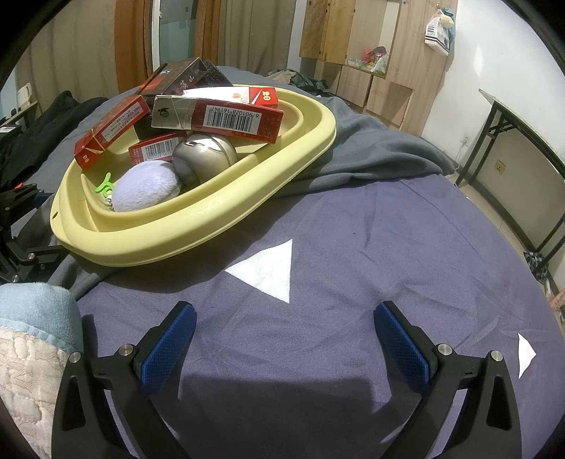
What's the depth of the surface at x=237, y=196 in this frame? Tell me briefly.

Estimated at 0.103 metres.

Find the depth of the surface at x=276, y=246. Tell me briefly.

About 0.138 metres from the camera.

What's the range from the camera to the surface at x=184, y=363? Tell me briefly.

Roughly 0.089 metres from the viewpoint.

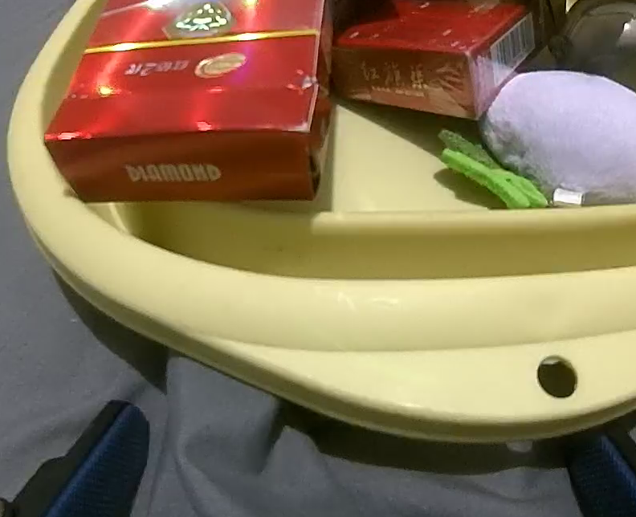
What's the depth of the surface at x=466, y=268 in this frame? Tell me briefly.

Estimated at 0.103 metres.

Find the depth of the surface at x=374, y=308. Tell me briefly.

About 0.081 metres from the camera.

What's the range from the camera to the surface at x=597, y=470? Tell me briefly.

Roughly 0.080 metres from the viewpoint.

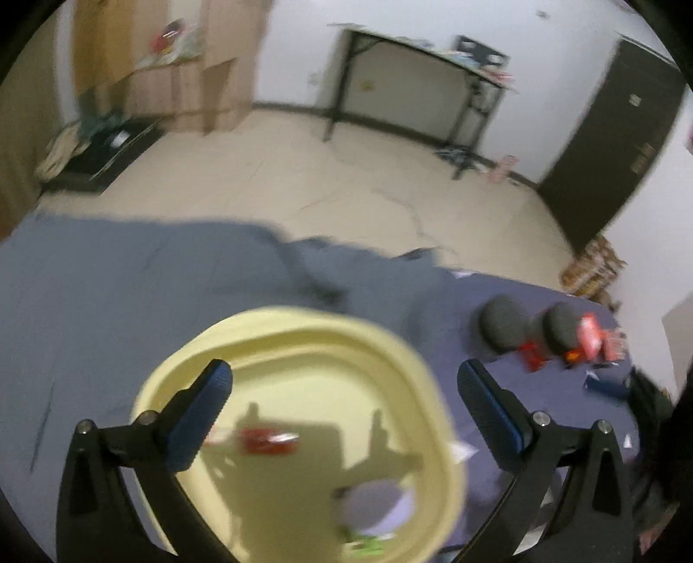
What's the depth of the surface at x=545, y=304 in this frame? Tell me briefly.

Estimated at 0.350 metres.

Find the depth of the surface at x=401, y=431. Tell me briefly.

About 0.201 metres from the camera.

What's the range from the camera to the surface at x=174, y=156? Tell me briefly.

Roughly 1.043 metres from the viewpoint.

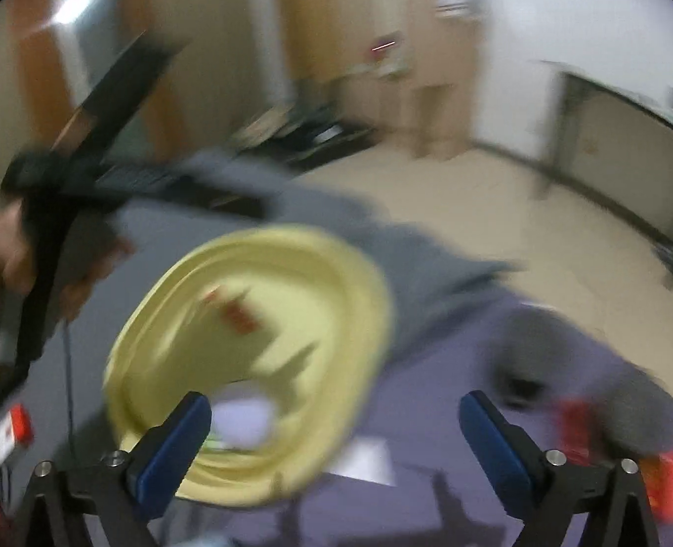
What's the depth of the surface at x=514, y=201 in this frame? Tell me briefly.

Estimated at 1.356 metres.

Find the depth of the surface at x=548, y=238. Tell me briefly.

About 1.127 metres from the camera.

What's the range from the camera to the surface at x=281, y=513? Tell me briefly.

Roughly 0.190 metres from the viewpoint.

